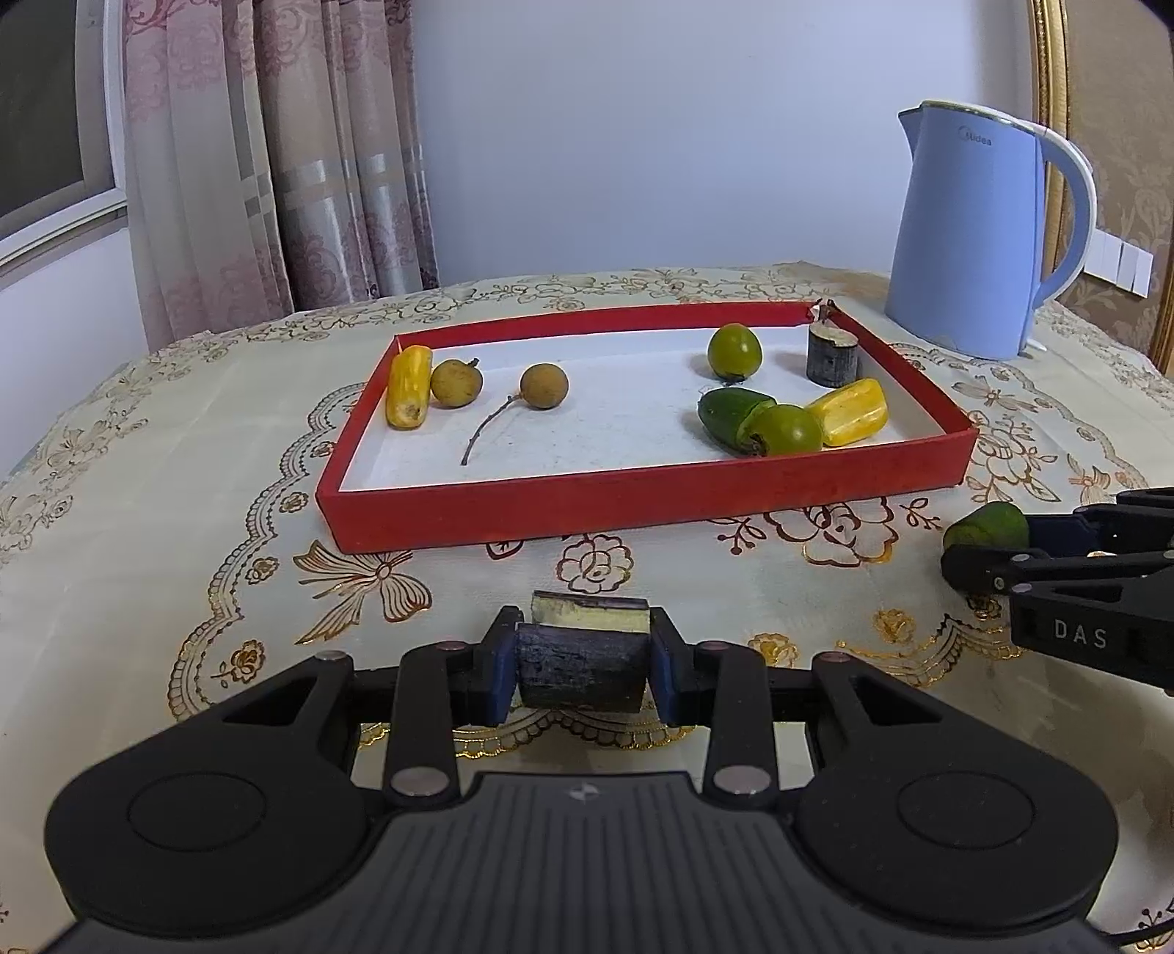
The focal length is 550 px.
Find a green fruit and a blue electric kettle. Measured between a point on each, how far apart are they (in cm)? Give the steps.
Green fruit: pixel (735, 352), depth ~ 32.4 cm
Blue electric kettle: pixel (968, 289), depth ~ 37.3 cm
Offset in the image plane ~ 26.1 cm
Depth offset = 37.3 - 32.4 = 4.9 cm
Total distance = sqrt(offset in the image plane**2 + depth offset**2) = sqrt(26.1**2 + 4.9**2) = 26.6 cm
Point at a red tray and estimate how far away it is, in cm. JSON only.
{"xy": [519, 508], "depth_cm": 21.9}
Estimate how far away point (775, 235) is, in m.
1.011
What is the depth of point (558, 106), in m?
0.957
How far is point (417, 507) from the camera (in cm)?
21.3
